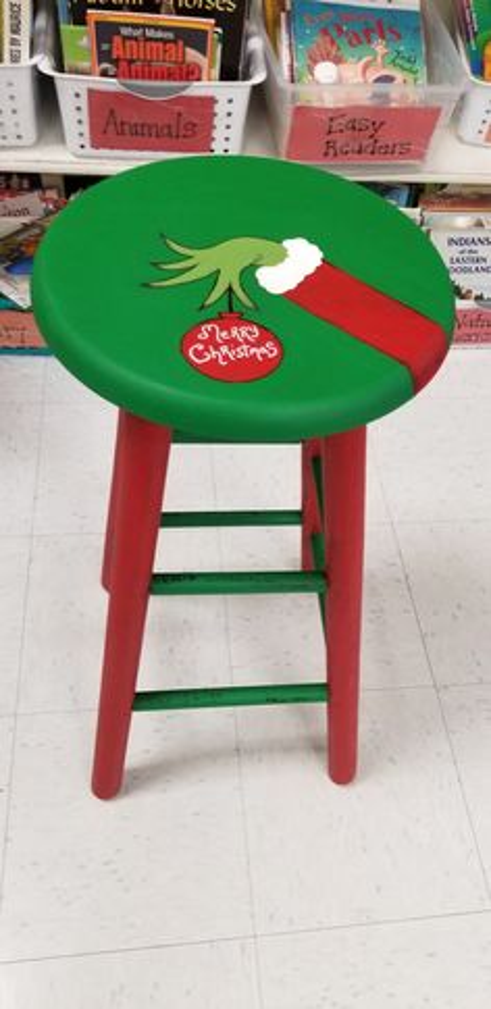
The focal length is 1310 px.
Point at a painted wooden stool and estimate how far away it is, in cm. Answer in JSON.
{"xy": [240, 369], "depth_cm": 104.9}
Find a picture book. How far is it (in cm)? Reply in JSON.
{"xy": [150, 46], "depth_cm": 160.2}
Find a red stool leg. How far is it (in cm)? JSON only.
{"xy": [130, 587], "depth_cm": 121.6}
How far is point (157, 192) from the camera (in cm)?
120.9
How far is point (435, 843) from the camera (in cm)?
147.1
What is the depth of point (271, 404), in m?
1.031
